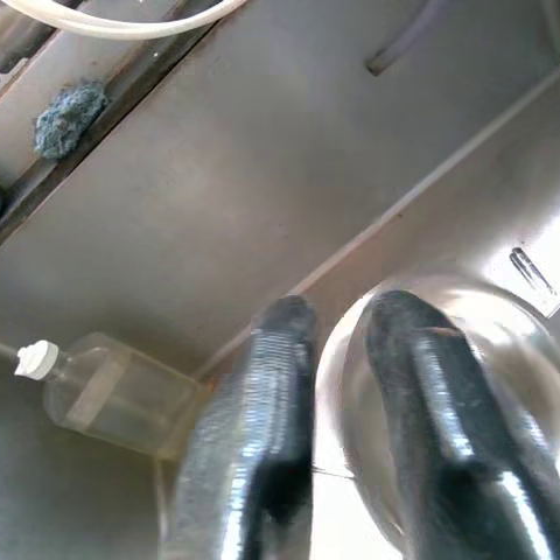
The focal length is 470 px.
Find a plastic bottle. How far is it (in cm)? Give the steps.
Location: (111, 393)
Endpoints: (90, 434), (121, 343)
Span in pixels = √((121 - 90)² + (434 - 343)²) = 96 px
True span ≈ 7.7 cm
Depth = focal length · true span / span in pixels = 470 · 7.7 / 96 = 37.7 cm
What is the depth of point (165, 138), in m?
0.334
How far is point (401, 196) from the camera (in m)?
0.426
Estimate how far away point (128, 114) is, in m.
0.318
